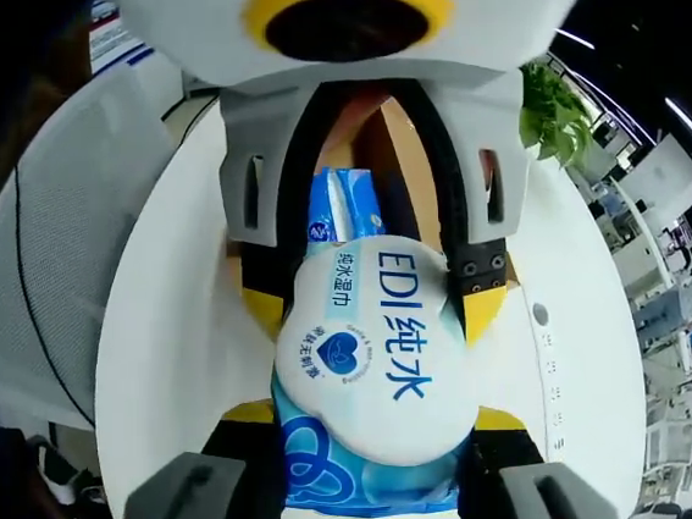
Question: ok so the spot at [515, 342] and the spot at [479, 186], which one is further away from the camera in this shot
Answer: Comparing how far the spot at [515, 342] and the spot at [479, 186] are from the camera, the farther is the spot at [515, 342].

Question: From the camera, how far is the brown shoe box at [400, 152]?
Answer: The distance between the camera and the brown shoe box at [400, 152] comes out to 280 mm.

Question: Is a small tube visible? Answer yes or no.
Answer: No.

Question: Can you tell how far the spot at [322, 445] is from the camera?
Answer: The spot at [322, 445] appears at a camera distance of 65 mm.

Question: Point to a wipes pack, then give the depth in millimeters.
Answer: [374, 359], 80 mm

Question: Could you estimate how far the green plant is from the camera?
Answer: From the viewpoint of this photo, the green plant is 352 mm away.

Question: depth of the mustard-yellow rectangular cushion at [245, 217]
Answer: I can't tell, because I don't see any mustard-yellow rectangular cushion.

